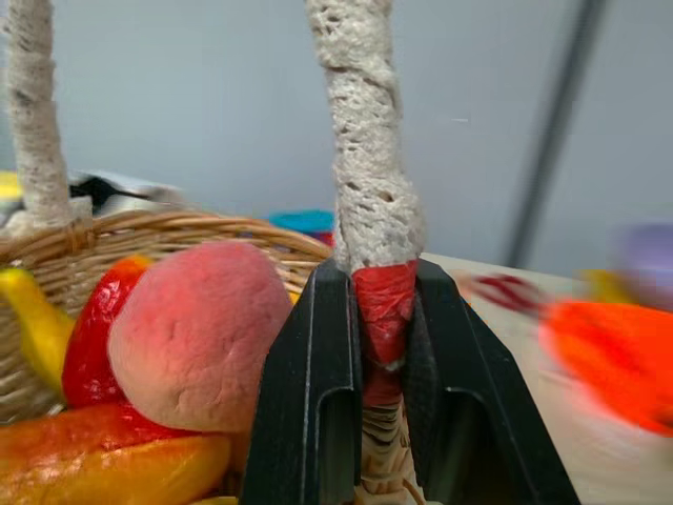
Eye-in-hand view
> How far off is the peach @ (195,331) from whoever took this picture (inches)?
5.0
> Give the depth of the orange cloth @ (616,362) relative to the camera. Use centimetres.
32.2
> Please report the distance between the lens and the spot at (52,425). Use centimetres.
14.6
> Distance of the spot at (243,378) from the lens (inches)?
5.2
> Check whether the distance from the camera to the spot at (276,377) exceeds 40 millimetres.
Yes
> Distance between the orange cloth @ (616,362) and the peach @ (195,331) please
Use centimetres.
33.8
